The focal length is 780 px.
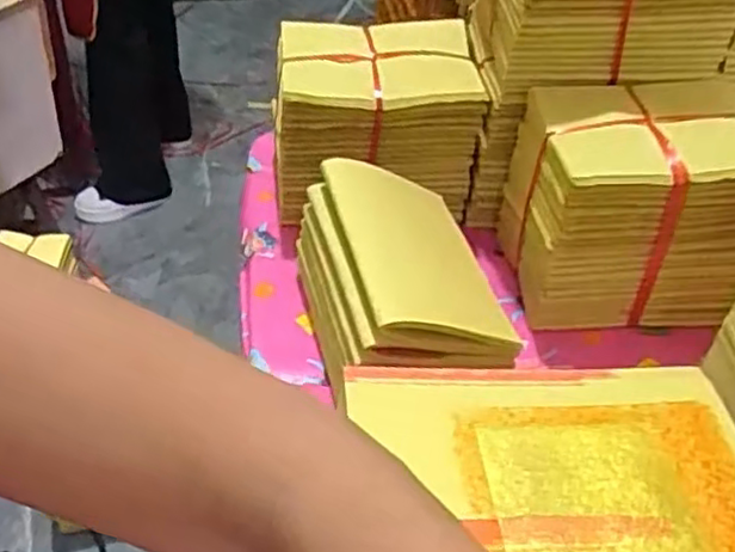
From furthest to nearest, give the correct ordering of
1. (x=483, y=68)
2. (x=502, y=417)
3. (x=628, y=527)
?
(x=483, y=68)
(x=502, y=417)
(x=628, y=527)

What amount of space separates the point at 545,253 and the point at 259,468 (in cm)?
39.6

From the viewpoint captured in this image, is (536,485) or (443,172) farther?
(443,172)

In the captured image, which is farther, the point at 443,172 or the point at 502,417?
the point at 443,172

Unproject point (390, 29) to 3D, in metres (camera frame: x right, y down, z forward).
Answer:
(0.017, -0.208, 0.679)

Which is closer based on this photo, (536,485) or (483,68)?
(536,485)

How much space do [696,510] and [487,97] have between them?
1.101ft

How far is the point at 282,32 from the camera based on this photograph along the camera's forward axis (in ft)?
2.17

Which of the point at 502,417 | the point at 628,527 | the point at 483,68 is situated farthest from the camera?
the point at 483,68

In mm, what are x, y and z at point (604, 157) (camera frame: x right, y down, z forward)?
(165, -83, 571)

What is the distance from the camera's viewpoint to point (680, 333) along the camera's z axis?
634 millimetres

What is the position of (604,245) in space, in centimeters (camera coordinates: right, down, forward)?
(16.2, -2.0, 55.7)

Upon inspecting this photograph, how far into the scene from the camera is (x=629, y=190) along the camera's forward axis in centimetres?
52.8

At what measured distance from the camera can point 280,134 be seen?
63.8 centimetres

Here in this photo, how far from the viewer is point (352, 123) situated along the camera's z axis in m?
0.63

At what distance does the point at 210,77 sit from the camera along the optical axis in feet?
8.04

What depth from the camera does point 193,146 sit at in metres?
2.02

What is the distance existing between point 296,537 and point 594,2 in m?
0.47

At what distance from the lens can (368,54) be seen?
2.122ft

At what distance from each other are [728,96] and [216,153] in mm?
1543

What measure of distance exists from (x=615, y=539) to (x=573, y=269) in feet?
0.69

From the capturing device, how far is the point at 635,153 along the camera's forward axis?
0.57m

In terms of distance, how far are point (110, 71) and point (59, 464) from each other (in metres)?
1.83
